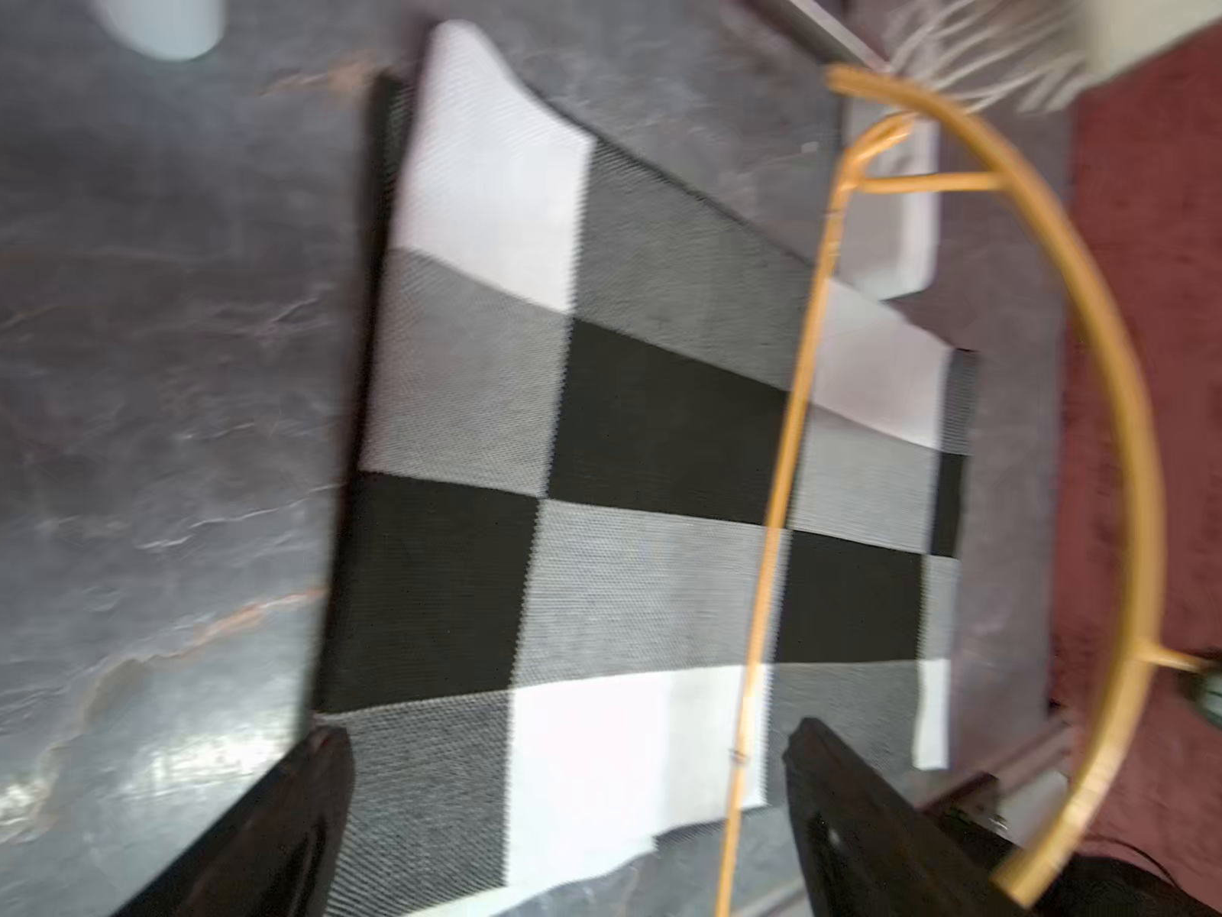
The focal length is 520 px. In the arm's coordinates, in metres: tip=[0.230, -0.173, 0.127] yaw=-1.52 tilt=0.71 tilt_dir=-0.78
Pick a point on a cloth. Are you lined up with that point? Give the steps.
Cloth: at (589, 313)
Going straight down, the gripper lands at: (410, 603)
Gap right in the picture: about 0.081 m
Gap up in the picture: about 0.108 m
Picture right, in the arm's axes = (cos(yaw), sin(yaw)) = (cos(-1.52), sin(-1.52)) = (0.051, -0.999)
Picture up, in the arm's axes = (-sin(yaw), cos(yaw)) = (0.999, 0.051)
Move = gap right * picture right + gap up * picture up = 0.081 * (0.051, -0.999) + 0.108 * (0.999, 0.051) = (0.112, -0.075) m
New position = tip + move = (0.230, -0.173) + (0.112, -0.075) = (0.342, -0.248) m
Length of the move = sqrt(0.112^2 + (-0.075)^2) = 0.135 m
Lined up (within 0.02 m)? 0.135 >= 0.02, so no
